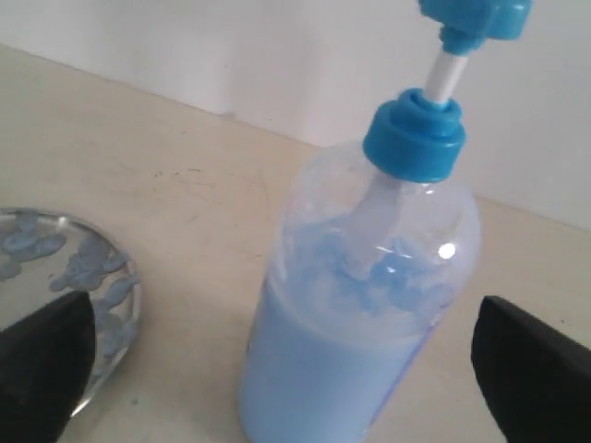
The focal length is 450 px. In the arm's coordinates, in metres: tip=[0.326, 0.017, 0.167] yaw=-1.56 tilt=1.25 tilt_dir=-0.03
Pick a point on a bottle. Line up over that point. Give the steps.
Bottle: at (360, 272)
Spot straight below the gripper: below the image
Gap right in the image ≈ 0.028 m
Gap up in the image ≈ 0.039 m
Image right, in the arm's axes = (cos(yaw), sin(yaw)) = (cos(-1.56), sin(-1.56)) = (0.011, -1.000)
Image up, in the arm's axes = (-sin(yaw), cos(yaw)) = (1.000, 0.011)
Move = gap right * image right + gap up * image up = 0.028 * (0.011, -1.000) + 0.039 * (1.000, 0.011) = (0.039, -0.028) m
New position = tip + move = (0.326, 0.017) + (0.039, -0.028) = (0.365, -0.011) m
Distance to move = sqrt(0.039^2 + (-0.028)^2) = 0.048 m
Lined up before moving (within 0.02 m)? 0.048 >= 0.02, so no
